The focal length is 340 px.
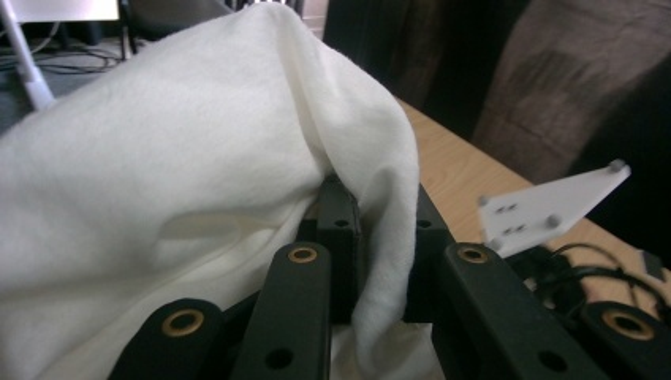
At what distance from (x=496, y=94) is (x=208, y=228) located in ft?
4.49

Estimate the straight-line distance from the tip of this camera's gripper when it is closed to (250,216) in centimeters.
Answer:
3.8

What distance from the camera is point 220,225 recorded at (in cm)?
11.0

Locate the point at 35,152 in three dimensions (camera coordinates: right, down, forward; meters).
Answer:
(-0.080, -0.010, 0.091)

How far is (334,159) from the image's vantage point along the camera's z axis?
0.10 metres

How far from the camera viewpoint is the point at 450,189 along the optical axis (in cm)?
44.4

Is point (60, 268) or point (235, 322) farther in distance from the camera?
point (60, 268)

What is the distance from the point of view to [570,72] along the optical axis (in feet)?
3.52

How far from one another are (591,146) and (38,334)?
135.2 cm

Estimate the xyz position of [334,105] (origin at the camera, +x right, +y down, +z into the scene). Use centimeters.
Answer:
(0.0, -2.5, 9.9)

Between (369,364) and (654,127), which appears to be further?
(654,127)

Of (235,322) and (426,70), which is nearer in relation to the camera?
(235,322)

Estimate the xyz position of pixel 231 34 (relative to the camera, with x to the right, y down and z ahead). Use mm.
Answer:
(-33, -49, 108)

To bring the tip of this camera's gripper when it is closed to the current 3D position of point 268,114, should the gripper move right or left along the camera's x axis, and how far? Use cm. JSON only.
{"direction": "left", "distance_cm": 3.0}

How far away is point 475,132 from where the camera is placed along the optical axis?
137.4cm

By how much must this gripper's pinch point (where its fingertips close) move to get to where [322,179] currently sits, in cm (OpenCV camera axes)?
(-1.4, -1.1, 0.6)

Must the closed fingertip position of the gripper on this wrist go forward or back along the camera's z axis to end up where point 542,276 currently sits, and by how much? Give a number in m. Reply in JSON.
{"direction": "forward", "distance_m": 0.096}

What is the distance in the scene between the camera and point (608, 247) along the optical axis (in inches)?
16.28

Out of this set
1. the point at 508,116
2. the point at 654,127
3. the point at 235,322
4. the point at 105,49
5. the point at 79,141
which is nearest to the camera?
the point at 235,322

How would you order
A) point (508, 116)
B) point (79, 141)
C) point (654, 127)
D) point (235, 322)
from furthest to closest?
point (508, 116)
point (654, 127)
point (79, 141)
point (235, 322)

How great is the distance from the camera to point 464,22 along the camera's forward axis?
50.67 inches

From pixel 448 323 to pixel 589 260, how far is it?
1.367 feet

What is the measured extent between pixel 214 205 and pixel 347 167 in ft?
0.14

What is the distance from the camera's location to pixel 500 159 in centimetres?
132.1

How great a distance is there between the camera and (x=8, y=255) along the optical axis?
0.09 meters

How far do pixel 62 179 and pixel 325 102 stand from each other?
0.244 feet

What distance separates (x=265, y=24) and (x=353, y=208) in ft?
0.21
